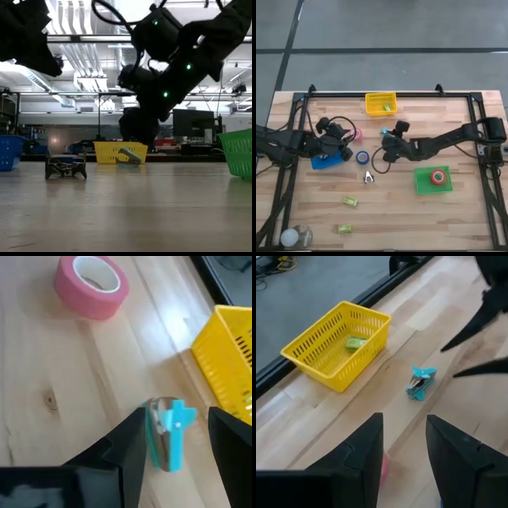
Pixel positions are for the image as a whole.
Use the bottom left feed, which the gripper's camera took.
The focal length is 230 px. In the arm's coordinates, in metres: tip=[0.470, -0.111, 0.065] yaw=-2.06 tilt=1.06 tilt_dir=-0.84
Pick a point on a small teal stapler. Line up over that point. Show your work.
Small teal stapler: at (169, 434)
Where the gripper would land: (121, 457)
Error right in the picture ≈ 0.023 m
Error up in the picture ≈ 0.012 m
Picture right, in the arm's axes = (cos(yaw), sin(yaw)) = (cos(-2.06), sin(-2.06)) = (-0.470, -0.883)
Picture up, in the arm's axes = (-sin(yaw), cos(yaw)) = (0.883, -0.470)
Move = error right × picture right + error up × picture up = 0.023 × (-0.470, -0.883) + 0.012 × (0.883, -0.470) = (0.000, -0.026) m
Target = tip + move = (0.470, -0.111) + (0.000, -0.026) = (0.470, -0.137) m
Distance to move = √(0.000² + (-0.026)²) = 0.026 m
Lined up already (within 0.02 m)? 0.026 ≥ 0.02, so no
